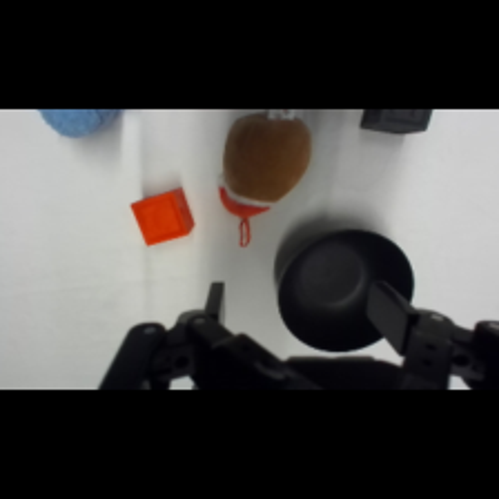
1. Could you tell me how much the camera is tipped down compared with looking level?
73°
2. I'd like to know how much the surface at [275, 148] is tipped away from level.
6°
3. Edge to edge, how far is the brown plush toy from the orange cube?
42 mm
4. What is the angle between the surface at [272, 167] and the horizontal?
17°
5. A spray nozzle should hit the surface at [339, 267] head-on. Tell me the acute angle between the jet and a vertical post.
0°
